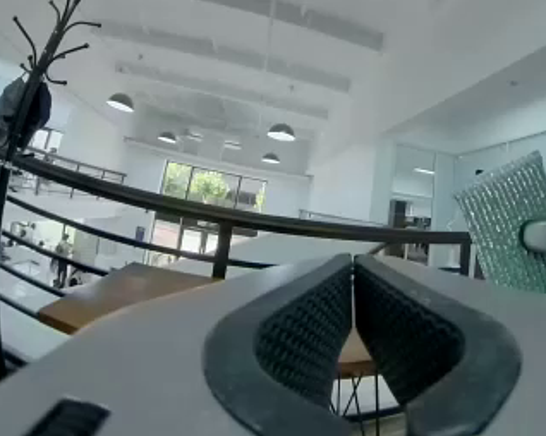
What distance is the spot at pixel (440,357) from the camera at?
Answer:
It's 0.07 m away.
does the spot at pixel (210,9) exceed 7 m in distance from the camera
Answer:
no
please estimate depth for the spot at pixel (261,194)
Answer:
The depth is 6.55 m.
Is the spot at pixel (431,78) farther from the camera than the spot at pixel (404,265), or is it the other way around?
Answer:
It would be the spot at pixel (431,78).
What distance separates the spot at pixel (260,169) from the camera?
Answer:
Around 6.68 m.
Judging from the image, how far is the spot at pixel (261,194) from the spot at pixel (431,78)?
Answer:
Somewhere around 4.88 m.
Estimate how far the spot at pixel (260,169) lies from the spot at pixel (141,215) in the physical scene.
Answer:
Somewhere around 3.05 m.
